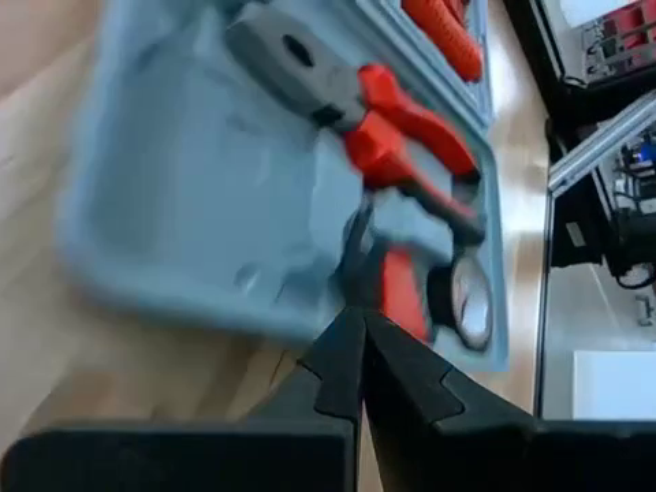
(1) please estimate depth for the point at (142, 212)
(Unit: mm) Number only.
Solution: 97
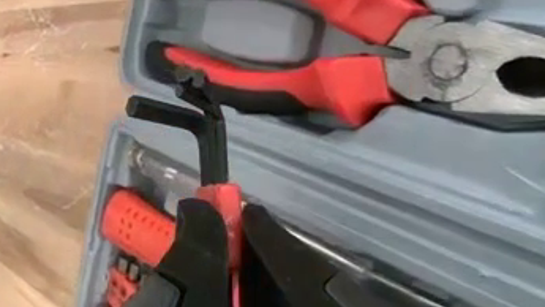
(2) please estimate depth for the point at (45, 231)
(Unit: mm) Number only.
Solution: 299
